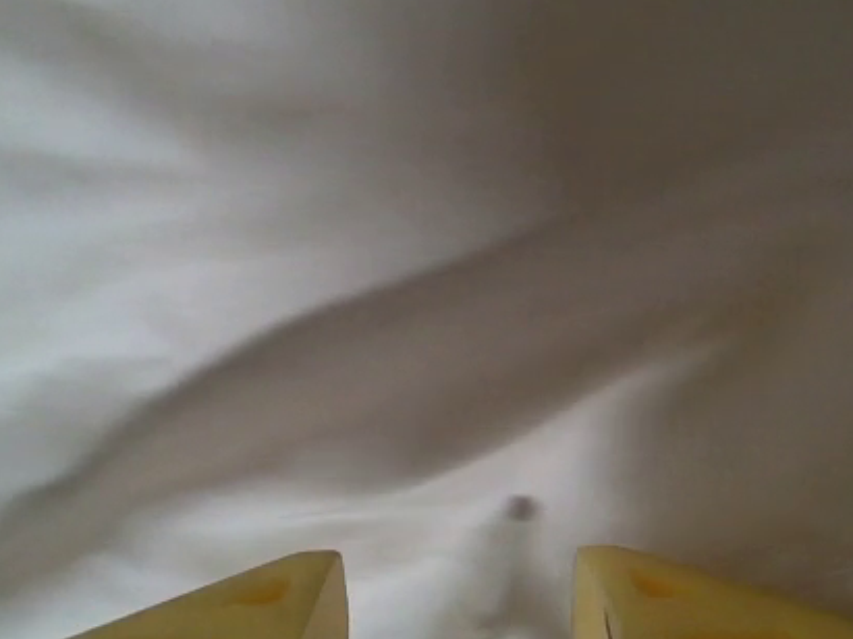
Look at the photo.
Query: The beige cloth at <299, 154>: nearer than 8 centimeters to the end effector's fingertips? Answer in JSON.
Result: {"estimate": true}
